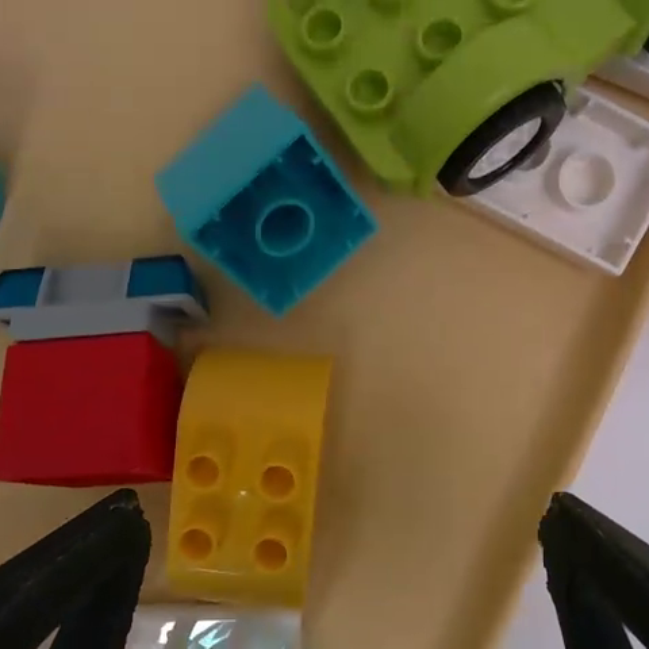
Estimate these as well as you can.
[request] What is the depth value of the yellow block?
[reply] 11.5 cm
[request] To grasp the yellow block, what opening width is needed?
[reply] 3.1 cm
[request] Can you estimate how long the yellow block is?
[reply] 5.7 cm
